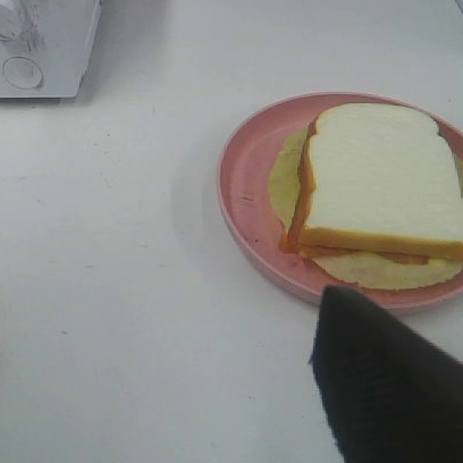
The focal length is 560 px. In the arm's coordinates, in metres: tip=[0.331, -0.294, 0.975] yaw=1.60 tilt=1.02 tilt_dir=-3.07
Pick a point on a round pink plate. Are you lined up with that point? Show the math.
Round pink plate: at (238, 198)
Where the gripper would land if lowered vertically: below the picture
Offset right in the picture: about 0.058 m
Offset up in the picture: about 0.219 m
Picture right, in the arm's axes = (cos(yaw), sin(yaw)) = (cos(1.60), sin(1.60)) = (-0.029, 1.000)
Picture up, in the arm's axes = (-sin(yaw), cos(yaw)) = (-1.000, -0.029)
Move = offset right * picture right + offset up * picture up = 0.058 * (-0.029, 1.000) + 0.219 * (-1.000, -0.029) = (-0.221, 0.052) m
Target = tip + move = (0.331, -0.294) + (-0.221, 0.052) = (0.110, -0.242) m
Length of the move = sqrt((-0.221)^2 + 0.052^2) = 0.227 m
Lined up (within 0.02 m)? 0.227 >= 0.02, so no
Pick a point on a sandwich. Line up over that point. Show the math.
Sandwich: at (384, 174)
Where the gripper would land if lowered vertically: below the picture
Offset right in the picture: about 0.156 m
Offset up in the picture: about 0.202 m
Picture right, in the arm's axes = (cos(yaw), sin(yaw)) = (cos(1.60), sin(1.60)) = (-0.029, 1.000)
Picture up, in the arm's axes = (-sin(yaw), cos(yaw)) = (-1.000, -0.029)
Move = offset right * picture right + offset up * picture up = 0.156 * (-0.029, 1.000) + 0.202 * (-1.000, -0.029) = (-0.207, 0.150) m
Target = tip + move = (0.331, -0.294) + (-0.207, 0.150) = (0.124, -0.144) m
Length of the move = sqrt((-0.207)^2 + 0.150^2) = 0.256 m
Lined up already (within 0.02 m)? 0.256 >= 0.02, so no
